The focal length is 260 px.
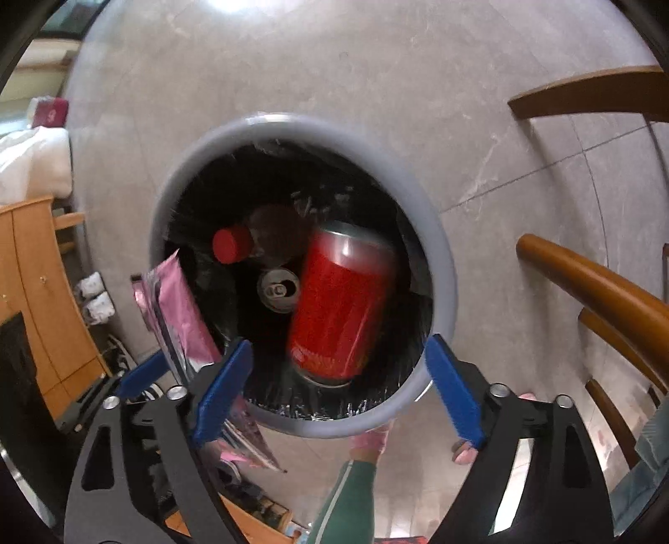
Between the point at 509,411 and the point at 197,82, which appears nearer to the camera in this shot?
the point at 509,411

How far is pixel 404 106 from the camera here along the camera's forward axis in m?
0.305

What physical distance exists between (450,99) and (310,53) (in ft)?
0.770

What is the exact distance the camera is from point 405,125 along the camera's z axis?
31.5cm

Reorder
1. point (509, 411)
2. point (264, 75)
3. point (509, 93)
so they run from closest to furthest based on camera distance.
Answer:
point (509, 411)
point (509, 93)
point (264, 75)

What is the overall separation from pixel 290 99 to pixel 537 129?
1.291ft

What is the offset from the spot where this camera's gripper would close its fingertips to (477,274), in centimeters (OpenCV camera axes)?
(21.1, -3.0, 22.6)

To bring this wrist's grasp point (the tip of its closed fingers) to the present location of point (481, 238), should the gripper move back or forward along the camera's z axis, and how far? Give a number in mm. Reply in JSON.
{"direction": "forward", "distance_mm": 208}

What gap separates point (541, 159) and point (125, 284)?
97.2 centimetres

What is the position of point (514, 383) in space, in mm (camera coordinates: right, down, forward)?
(354, 230, 393)

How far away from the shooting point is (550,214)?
29.3cm

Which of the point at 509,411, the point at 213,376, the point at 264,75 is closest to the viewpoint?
the point at 509,411

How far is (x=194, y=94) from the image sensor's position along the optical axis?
0.364m

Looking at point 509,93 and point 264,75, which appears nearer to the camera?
point 509,93

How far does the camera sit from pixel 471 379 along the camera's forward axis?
0.080 meters

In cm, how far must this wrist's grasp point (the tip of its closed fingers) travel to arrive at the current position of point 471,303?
32.0

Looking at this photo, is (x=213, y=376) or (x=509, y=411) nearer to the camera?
(x=509, y=411)

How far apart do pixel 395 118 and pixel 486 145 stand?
0.139 m

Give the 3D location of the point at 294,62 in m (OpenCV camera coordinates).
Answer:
(-0.073, -0.339, 0.314)

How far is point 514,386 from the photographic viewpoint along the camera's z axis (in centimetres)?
39.5

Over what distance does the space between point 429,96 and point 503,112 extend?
0.382 ft

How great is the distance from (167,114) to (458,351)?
0.758 metres

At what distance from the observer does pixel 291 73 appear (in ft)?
1.055

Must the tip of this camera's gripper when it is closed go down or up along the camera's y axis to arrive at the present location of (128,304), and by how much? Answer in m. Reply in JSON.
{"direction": "down", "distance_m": 0.061}

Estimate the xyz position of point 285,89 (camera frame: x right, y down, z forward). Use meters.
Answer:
(-0.088, -0.291, 0.333)

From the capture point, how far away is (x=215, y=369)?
0.086 meters

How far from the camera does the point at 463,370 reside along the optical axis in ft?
0.279
